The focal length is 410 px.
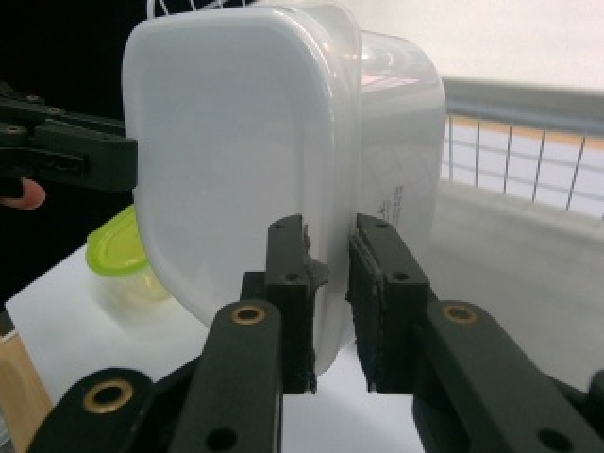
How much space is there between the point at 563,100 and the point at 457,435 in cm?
13.2

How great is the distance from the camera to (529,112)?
0.155 metres

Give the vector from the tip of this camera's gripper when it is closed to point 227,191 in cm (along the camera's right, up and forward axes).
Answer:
(-3.6, 2.0, 5.0)

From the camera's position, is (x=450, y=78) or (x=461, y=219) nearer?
(x=450, y=78)

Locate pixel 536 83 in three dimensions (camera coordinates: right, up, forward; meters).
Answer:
(0.085, 0.052, 0.150)

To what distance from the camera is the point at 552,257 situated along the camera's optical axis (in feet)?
1.029

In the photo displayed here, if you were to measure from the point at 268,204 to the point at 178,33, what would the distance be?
0.070 metres

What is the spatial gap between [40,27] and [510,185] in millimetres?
967

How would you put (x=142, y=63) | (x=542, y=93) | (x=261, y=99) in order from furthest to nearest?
1. (x=142, y=63)
2. (x=542, y=93)
3. (x=261, y=99)

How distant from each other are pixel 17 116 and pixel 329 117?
18.9 cm

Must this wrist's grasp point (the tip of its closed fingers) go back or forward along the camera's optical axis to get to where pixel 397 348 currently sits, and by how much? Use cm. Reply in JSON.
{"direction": "back", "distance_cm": 3.6}

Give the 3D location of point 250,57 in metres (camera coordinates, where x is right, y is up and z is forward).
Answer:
(-0.015, 0.049, 0.118)

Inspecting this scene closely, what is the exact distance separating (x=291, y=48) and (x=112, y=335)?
372mm

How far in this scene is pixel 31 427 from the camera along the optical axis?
35.0cm

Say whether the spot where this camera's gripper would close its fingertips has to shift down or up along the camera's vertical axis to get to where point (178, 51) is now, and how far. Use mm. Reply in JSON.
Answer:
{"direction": "up", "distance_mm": 72}

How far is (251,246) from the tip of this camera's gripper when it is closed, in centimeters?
5.4

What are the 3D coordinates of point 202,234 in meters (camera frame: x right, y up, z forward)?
(-0.044, -0.004, 0.180)

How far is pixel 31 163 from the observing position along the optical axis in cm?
19.3

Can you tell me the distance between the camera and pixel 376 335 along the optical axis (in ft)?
0.253

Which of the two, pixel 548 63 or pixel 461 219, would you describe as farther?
pixel 461 219

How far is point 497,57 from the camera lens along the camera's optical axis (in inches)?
6.74

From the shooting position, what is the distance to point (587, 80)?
144 mm

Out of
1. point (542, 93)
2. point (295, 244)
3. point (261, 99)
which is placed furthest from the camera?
point (542, 93)

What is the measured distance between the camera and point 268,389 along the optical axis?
5.2 centimetres

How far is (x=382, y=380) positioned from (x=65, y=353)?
40.3 centimetres

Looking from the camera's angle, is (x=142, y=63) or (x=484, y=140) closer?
(x=142, y=63)

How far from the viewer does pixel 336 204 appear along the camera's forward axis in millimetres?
105
